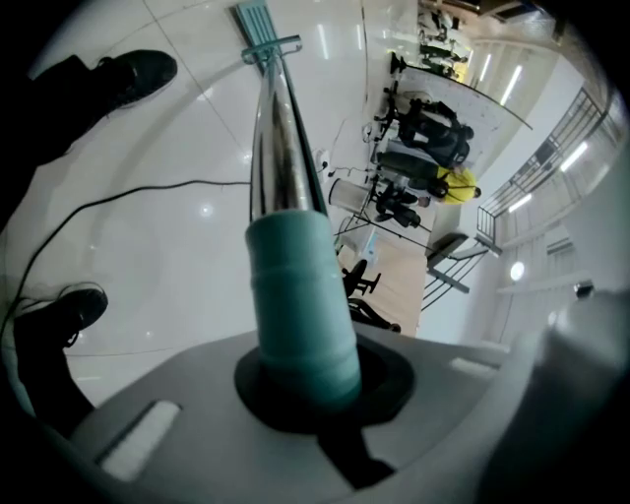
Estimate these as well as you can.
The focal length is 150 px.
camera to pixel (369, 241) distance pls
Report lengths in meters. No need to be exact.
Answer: about 2.0 metres
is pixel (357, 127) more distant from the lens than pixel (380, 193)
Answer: nope
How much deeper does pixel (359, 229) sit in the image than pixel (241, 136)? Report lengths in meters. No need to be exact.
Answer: about 1.7 metres
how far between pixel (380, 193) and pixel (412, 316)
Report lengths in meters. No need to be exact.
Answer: about 2.3 metres
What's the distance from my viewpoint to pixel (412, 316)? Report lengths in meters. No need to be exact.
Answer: about 2.1 metres
